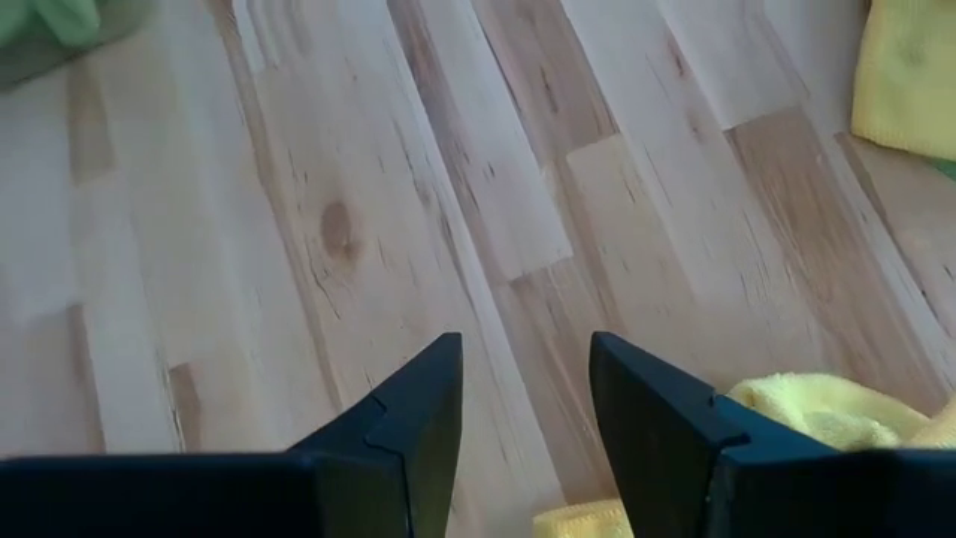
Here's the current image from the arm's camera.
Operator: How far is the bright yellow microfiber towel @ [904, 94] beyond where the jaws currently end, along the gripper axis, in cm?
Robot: 12.3 cm.
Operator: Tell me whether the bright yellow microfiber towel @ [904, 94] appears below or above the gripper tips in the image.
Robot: Above.
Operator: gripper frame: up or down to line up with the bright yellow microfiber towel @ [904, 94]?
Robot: Up.
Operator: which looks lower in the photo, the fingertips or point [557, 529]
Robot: Point [557, 529].
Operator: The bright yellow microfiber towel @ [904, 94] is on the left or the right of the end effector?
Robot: Right.
